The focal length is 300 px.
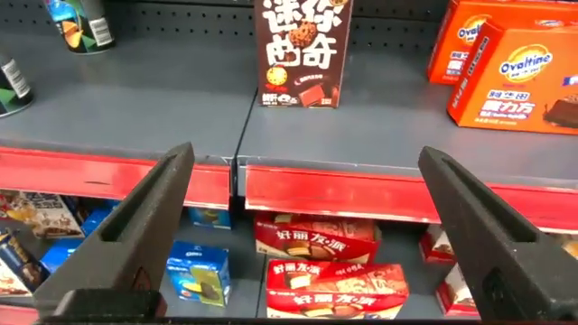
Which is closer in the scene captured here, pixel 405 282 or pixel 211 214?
pixel 405 282

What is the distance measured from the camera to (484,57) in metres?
0.260

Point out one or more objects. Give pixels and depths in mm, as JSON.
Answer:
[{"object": "brown cookie box", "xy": [302, 50], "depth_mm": 279}]

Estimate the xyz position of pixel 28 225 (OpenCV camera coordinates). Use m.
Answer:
(-0.554, 0.132, 0.626)

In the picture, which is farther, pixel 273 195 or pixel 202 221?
pixel 202 221

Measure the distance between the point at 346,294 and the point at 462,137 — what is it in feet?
0.988

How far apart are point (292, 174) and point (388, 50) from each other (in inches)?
12.12

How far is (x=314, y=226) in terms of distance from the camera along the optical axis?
552 millimetres

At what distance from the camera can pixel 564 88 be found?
0.263m

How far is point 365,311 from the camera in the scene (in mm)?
495

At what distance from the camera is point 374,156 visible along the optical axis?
0.258 metres

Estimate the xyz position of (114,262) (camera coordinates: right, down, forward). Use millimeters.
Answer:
(-40, 23, 68)

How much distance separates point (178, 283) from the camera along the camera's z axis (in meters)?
0.510

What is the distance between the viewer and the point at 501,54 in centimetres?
24.9

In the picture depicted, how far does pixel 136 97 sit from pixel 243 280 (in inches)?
15.97

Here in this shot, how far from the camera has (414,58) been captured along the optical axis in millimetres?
432

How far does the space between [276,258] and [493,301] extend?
0.568 metres

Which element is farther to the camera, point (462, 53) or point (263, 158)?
point (462, 53)
